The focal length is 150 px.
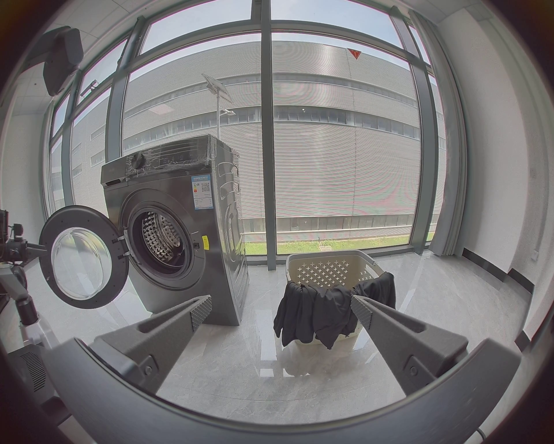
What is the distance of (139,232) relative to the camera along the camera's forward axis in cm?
53.2

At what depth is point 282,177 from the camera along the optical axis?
1077mm

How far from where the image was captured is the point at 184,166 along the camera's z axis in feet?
1.34

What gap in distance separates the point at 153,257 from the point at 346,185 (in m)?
1.33

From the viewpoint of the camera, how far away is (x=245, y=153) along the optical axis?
39.55 inches

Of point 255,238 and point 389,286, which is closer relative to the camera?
point 389,286

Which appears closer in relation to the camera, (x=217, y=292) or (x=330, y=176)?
(x=217, y=292)

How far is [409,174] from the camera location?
3.523ft

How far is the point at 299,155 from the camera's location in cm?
103.0

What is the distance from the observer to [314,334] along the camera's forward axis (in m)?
0.45

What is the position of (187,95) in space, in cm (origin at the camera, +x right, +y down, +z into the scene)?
(-70.0, -98.6, 84.3)

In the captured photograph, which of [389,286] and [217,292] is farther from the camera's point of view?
[217,292]

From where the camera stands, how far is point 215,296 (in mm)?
568

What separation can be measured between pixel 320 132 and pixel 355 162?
35.6 centimetres

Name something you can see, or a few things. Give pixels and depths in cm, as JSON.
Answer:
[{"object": "clothes", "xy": [323, 310], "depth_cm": 41.9}]

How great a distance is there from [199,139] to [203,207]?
216 millimetres

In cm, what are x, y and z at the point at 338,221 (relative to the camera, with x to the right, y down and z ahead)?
(50.1, -0.2, 119.6)

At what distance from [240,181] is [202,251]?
2.256 ft
